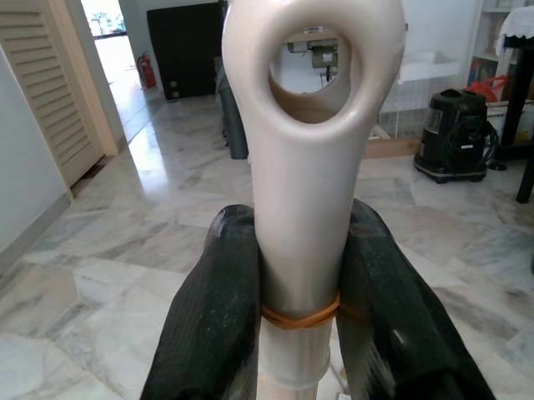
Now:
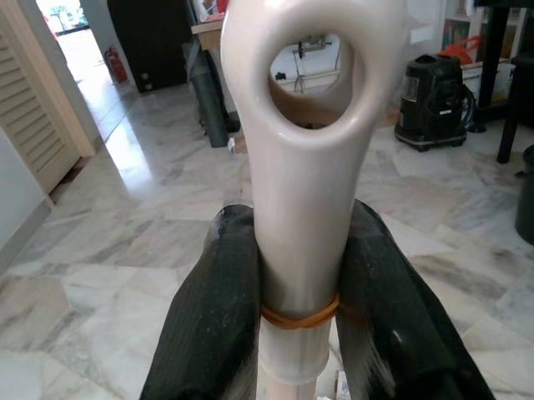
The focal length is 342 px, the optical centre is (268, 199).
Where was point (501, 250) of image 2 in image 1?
[515, 290]
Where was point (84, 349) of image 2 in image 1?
[88, 342]
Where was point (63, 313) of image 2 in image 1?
[72, 304]
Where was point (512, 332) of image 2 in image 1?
[522, 376]
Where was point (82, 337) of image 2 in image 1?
[87, 329]
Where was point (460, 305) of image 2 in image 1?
[469, 341]
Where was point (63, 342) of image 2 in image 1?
[69, 332]
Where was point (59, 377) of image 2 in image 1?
[61, 367]
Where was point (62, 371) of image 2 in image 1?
[64, 361]
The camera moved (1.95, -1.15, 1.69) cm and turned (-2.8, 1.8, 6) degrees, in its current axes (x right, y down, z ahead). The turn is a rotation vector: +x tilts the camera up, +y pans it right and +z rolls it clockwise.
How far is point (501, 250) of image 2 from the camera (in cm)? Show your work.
Same point in image 1: (515, 290)
Lens distortion: small
Corrected for the turn = (515, 290) rotated by (2.8, -1.8, -6) degrees = (504, 246)
Shift in y = 246 − 250 = -4 px, too small to triangulate
Depth by eye ≈ 107.5 cm
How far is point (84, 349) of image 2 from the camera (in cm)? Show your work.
Same point in image 1: (88, 342)
Lens distortion: small
Corrected for the turn = (88, 342) rotated by (2.8, -1.8, -6) degrees = (93, 343)
Shift in x = 93 − 84 = 9 px, too small to triangulate
Depth by eye ≈ 104.2 cm
